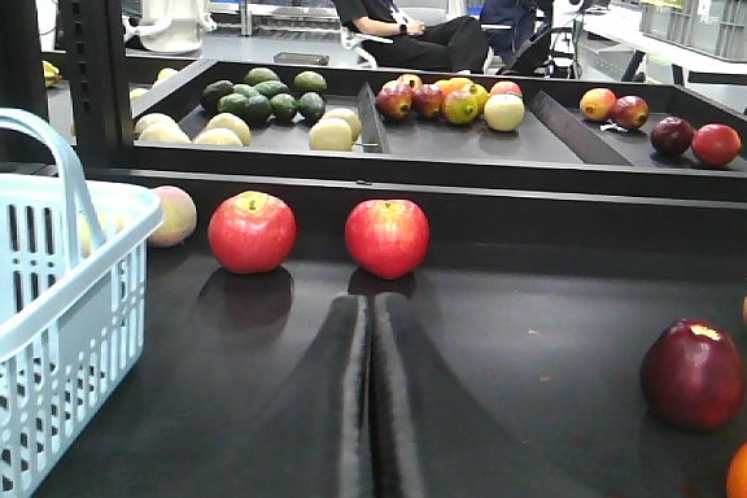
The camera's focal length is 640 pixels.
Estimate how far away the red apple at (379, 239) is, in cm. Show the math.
Real size ≈ 9.6 cm
Edges: (345, 239), (428, 239)
Size in pixels = 428 - 345 = 83 px
Distance from the camera = focal length × real size / size in pixels = 640 × 9.6 / 83 = 74.0 cm
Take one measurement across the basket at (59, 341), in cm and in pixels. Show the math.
Real size ≈ 22.2 cm
Edges: (59, 135), (59, 458)
Size in pixels = 458 - 135 = 323 px
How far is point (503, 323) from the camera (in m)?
0.668
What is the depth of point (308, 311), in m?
0.673
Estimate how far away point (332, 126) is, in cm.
107.7
